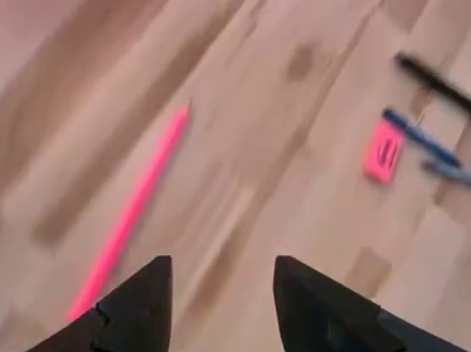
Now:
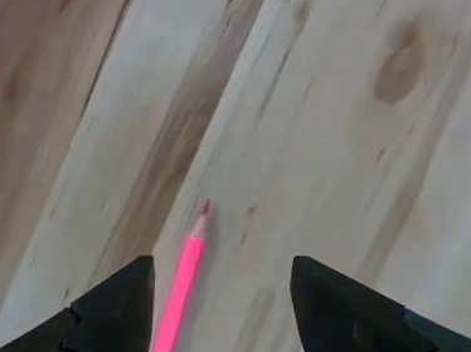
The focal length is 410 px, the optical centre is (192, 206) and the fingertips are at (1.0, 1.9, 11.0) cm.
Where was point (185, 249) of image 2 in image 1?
[174, 116]
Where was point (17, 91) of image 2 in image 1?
[107, 19]
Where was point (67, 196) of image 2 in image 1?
[119, 72]
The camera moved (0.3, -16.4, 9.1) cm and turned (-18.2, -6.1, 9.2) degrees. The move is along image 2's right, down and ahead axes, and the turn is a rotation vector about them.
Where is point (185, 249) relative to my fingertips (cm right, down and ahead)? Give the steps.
In image 1: (174, 116)
Lens distortion: small
With the camera's turn undone = (174, 116) rotated by (18.2, 6.1, -9.2) degrees = (191, -34)
Shift in y = -34 - 249 = -283 px
Pixels from centre = -34 - 206 = -240 px
Depth = (focal length * move down - pixels from centre * move ahead) / shift = (410 * (-16.4) - (-240) * 9.1) / (-283) = (-6724 - (-2184)) / (-283) = -4540 / (-283) = 16.0 cm
Right of the camera = (x - centre x) * depth / focal length = (185 - 192) * 16.0 / 410 = -0.3 cm
Down from the camera = (y - centre y) * depth / focal length = (249 - 206) * 16.0 / 410 = 1.7 cm
Offset = (right, down, depth) - fingertips = (-0.3, 1.7, 16.0) - (1.0, 1.9, 11.0) = (-1.3, -0.2, 5.0) cm
Would the fingertips close on that exact spot? no
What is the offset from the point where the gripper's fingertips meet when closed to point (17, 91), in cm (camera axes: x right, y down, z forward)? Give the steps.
In image 1: (107, 19)
Lens distortion: small
With the camera's turn undone = (107, 19) rotated by (18.2, 6.1, -9.2) degrees = (92, -147)
Shift in y = -147 - 91 = -238 px
Pixels from centre = -147 - 206 = -353 px
Depth = (focal length * move down - pixels from centre * move ahead) / shift = (410 * (-16.4) - (-353) * 9.1) / (-238) = (-6724 - (-3212.3)) / (-238) = -3511.7 / (-238) = 14.8 cm
Right of the camera = (x - centre x) * depth / focal length = (17 - 192) * 14.8 / 410 = -6.3 cm
Down from the camera = (y - centre y) * depth / focal length = (91 - 206) * 14.8 / 410 = -4.2 cm
Offset = (right, down, depth) - fingertips = (-6.3, -4.2, 14.8) - (1.0, 1.9, 11.0) = (-7.3, -6.1, 3.8) cm
Would the fingertips close on that exact spot? no
